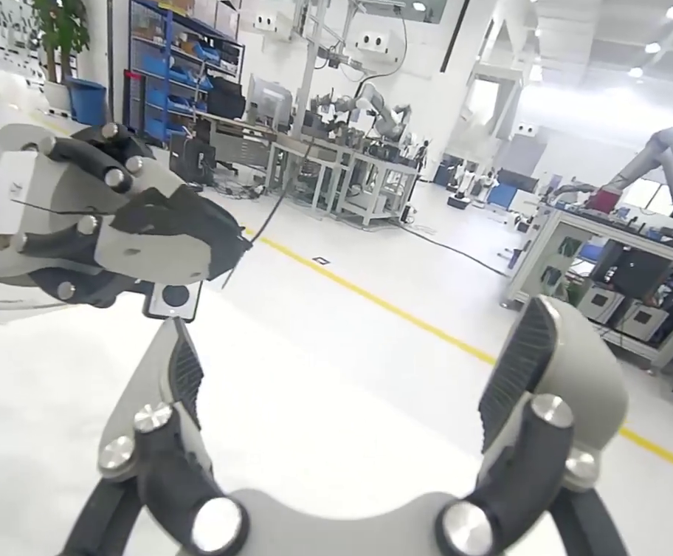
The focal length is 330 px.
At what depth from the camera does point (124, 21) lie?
4155mm

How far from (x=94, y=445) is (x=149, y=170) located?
0.287m

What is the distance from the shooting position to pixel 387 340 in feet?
6.430

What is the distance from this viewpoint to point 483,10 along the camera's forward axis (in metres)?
5.116

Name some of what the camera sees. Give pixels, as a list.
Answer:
- zip tie [269,218]

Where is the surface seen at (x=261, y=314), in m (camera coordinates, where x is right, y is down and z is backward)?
(-0.416, 0.211, -1.851)

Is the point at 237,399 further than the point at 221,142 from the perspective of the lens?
No

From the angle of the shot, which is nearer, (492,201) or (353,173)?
(353,173)

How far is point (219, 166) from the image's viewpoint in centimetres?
428.1

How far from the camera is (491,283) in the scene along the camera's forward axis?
11.361 ft

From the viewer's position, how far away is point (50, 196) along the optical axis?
0.149 m

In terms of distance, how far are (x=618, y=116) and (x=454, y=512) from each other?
276.39 inches

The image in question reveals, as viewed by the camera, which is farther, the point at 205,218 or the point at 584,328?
the point at 205,218

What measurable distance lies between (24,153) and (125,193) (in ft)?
0.168

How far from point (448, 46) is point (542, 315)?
668.0 cm

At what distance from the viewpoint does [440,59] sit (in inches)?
214.86

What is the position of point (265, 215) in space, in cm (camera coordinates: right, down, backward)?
(-72.9, -63.3, -346.4)

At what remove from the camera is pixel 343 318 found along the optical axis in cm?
204.3
